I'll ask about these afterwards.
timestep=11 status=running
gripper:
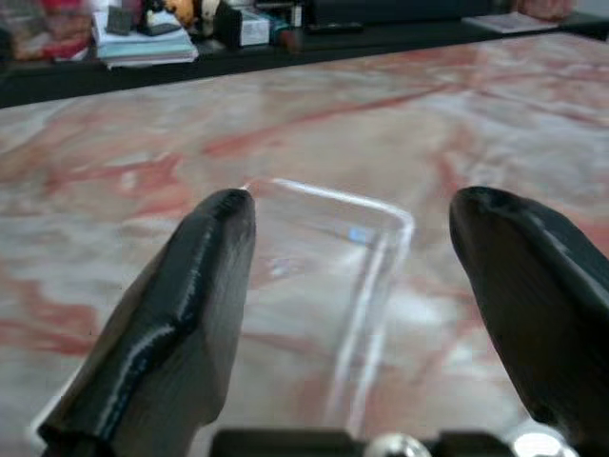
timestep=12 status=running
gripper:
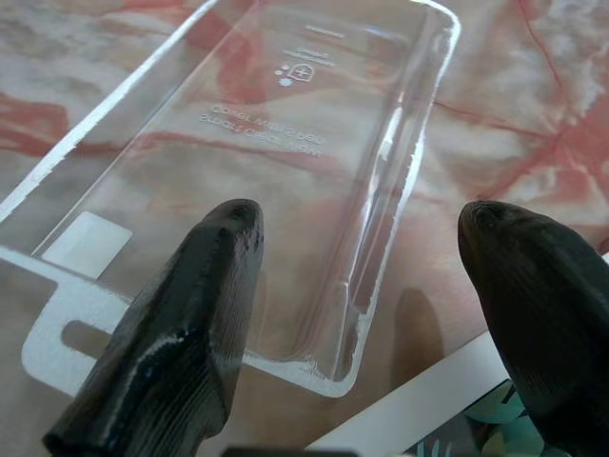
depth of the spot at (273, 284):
12 cm.
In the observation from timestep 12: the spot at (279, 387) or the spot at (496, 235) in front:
The spot at (496, 235).
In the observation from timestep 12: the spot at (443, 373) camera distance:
11 cm.
